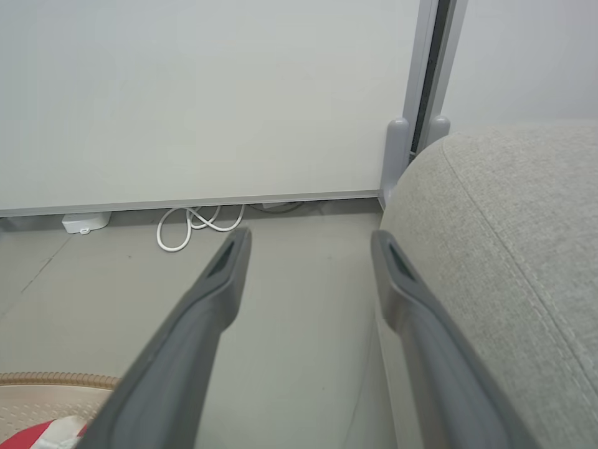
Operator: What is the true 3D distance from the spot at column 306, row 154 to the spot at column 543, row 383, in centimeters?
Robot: 54.1 cm
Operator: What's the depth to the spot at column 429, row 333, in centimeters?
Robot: It's roughly 6.4 cm from the lens.
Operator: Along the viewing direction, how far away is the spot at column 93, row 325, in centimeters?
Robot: Roughly 54.3 cm.
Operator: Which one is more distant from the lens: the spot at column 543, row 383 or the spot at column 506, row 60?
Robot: The spot at column 506, row 60 is further away.
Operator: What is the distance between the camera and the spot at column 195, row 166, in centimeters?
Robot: About 62.9 cm from the camera.
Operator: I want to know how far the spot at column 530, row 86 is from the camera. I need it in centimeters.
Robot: About 52.2 cm from the camera.
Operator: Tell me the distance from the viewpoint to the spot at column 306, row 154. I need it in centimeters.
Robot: I'd estimate 61.4 cm.
